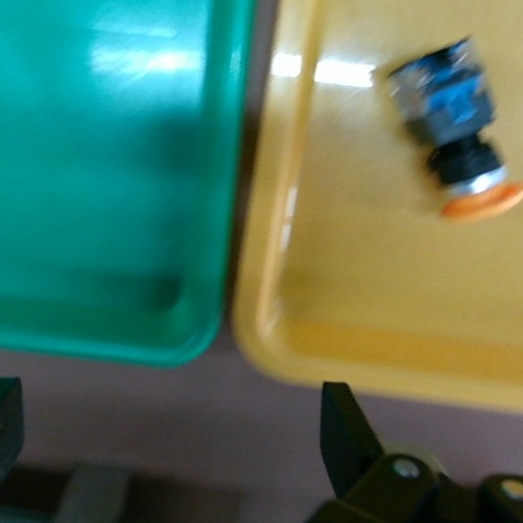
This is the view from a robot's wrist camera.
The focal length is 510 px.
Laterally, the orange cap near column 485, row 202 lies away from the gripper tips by 14 cm to the right.
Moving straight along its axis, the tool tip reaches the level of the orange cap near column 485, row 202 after 8 cm.
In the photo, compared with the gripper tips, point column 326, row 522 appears lower.
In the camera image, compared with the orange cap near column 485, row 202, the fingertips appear lower.
